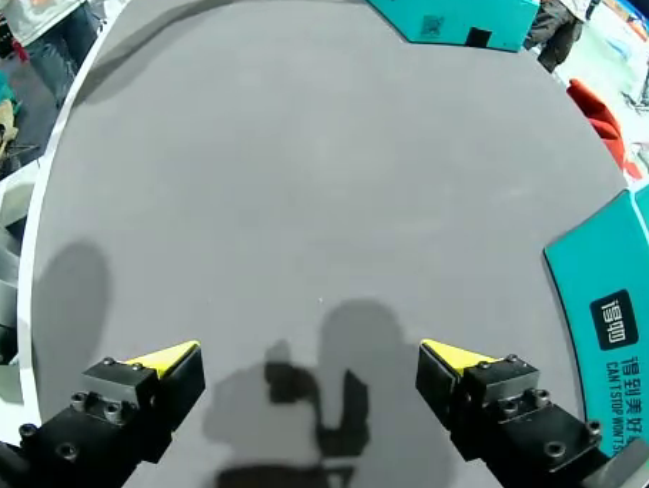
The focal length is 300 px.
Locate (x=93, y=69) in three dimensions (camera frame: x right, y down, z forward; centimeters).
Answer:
(-47.5, -36.3, 41.0)

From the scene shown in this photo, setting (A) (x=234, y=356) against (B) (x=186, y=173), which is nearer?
(A) (x=234, y=356)

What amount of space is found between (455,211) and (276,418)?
265 mm

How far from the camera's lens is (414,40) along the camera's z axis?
42.3 cm

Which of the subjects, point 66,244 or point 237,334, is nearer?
point 237,334

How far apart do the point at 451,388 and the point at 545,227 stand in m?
0.315

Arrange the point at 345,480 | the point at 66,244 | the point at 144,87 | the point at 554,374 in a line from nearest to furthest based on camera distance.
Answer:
the point at 345,480 → the point at 554,374 → the point at 66,244 → the point at 144,87

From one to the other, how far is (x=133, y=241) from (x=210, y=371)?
158 millimetres

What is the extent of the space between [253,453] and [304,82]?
42.9cm

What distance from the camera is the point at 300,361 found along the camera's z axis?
0.239 meters

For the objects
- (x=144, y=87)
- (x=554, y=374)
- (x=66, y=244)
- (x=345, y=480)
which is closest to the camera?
(x=345, y=480)

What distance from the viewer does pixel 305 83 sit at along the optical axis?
0.368 metres

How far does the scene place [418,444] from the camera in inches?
8.35

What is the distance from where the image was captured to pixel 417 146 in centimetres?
33.1

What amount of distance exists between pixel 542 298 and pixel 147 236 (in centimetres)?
42.8

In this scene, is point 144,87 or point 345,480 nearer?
point 345,480

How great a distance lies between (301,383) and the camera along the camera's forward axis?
23.2cm

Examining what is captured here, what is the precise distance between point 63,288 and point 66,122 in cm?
32.2

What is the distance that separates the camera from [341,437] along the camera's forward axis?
215mm

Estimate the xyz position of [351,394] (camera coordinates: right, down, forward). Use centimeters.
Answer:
(2.4, 12.5, 22.9)

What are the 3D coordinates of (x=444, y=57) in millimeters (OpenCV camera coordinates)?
(209, -316, 418)

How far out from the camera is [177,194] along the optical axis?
0.295 metres

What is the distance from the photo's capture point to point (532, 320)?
25.6 centimetres
